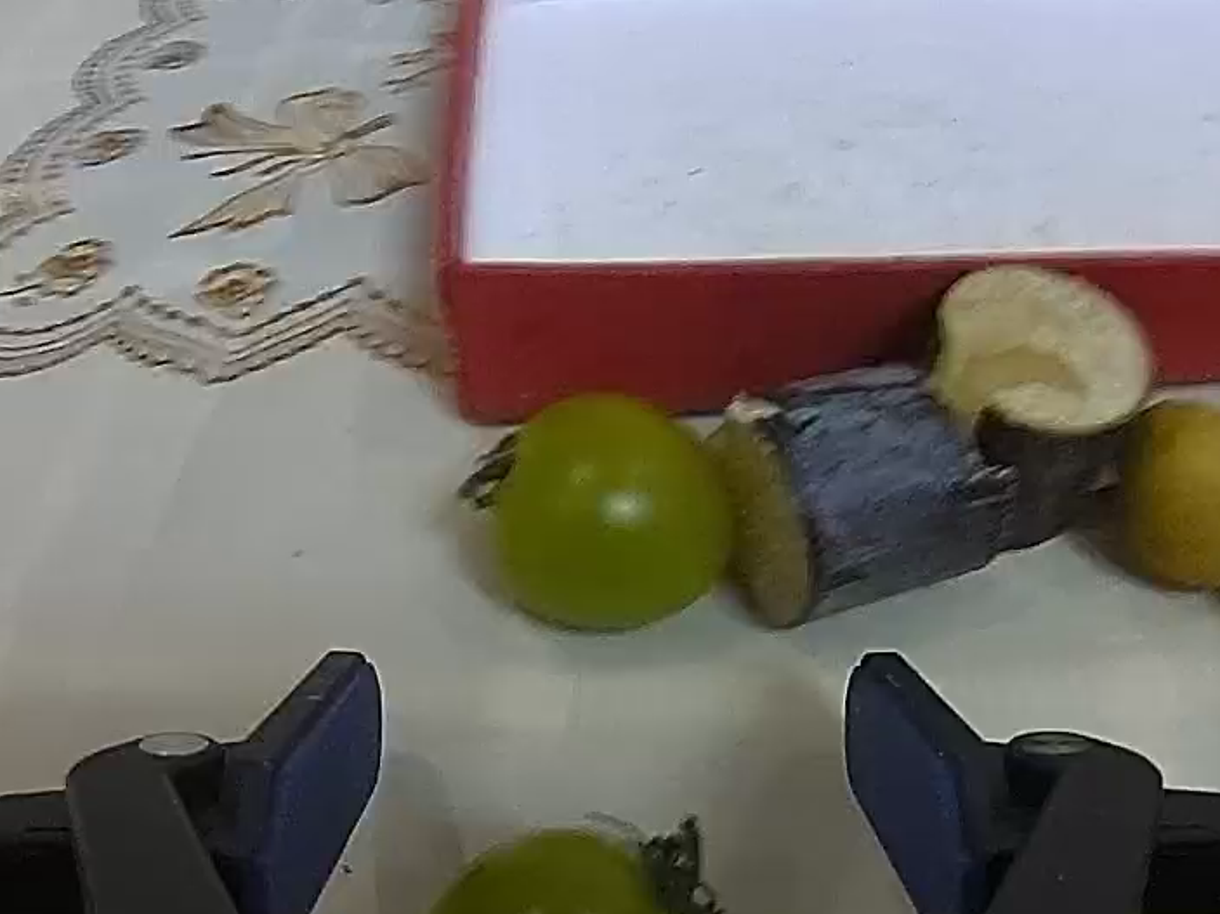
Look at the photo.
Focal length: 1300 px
Would a 5.9 centimeters gap between the fingers be wide enough for the green tomato at (610, 512)?
Yes.

To get to the green tomato at (610, 512), does the red tray at (734, 136) need to travel up or down in the frame?
Down.

In comparison to the green tomato at (610, 512), how is the red tray at (734, 136) placed relative to the camera: closer or farther?
Farther.

